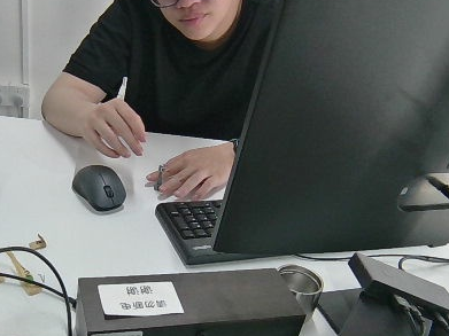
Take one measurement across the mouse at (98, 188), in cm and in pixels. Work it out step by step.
Actual span ≈ 6.6 cm
Edges: (84, 201), (116, 173)
Apparent span = √((116 - 84)² + (201 - 173)²) = 43 px
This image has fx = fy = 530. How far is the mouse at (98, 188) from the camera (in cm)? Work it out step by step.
Distance = focal length × actual span / apparent span = 530 × 6.6 / 43 = 81.3 cm
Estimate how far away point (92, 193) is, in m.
0.792
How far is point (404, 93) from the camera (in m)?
0.429
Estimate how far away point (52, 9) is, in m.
2.063
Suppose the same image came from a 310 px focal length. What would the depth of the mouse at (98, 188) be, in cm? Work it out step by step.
Distance = focal length × actual span / apparent span = 310 × 6.6 / 43 = 47.6 cm
